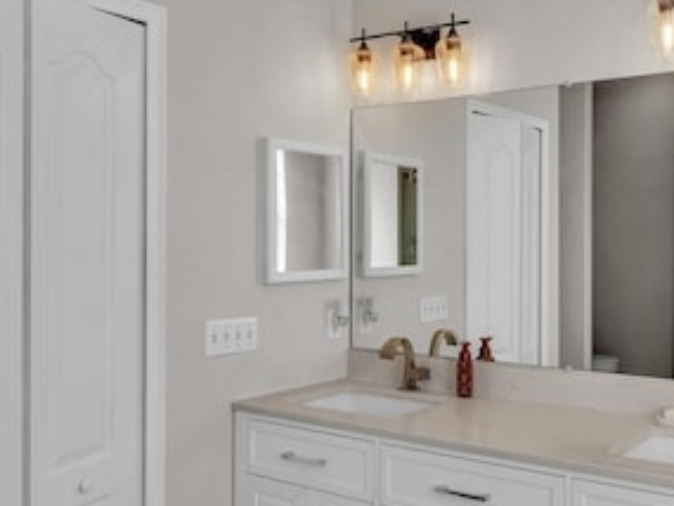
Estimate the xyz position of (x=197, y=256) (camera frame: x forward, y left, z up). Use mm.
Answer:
(2575, 421, -10)

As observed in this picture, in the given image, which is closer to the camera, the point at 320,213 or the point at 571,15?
the point at 571,15

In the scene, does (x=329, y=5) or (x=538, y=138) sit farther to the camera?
(x=329, y=5)

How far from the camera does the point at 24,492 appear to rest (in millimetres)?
2183

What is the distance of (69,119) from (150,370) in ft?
2.48

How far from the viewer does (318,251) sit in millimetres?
2931

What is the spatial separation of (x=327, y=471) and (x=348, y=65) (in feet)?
5.14

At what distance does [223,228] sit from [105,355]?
1.81 ft

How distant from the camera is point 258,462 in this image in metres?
2.62

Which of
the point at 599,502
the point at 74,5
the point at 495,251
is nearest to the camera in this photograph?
the point at 599,502

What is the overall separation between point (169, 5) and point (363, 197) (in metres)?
0.97

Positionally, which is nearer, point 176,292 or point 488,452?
point 488,452

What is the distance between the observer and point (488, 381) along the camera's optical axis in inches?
105

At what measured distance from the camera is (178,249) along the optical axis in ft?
8.29

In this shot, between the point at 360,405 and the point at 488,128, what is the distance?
1103 millimetres

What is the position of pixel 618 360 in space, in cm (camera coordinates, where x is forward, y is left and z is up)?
(234, -90, -35)

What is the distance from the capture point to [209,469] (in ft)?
8.63

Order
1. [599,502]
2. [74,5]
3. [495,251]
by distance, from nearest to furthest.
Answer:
[599,502] < [74,5] < [495,251]

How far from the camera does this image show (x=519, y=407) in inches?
97.3

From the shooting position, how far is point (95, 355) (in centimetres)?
233

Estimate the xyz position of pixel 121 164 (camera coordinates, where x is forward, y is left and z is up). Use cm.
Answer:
(238, 59, 26)

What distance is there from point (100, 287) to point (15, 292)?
0.23 metres

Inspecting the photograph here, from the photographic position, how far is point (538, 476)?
188cm
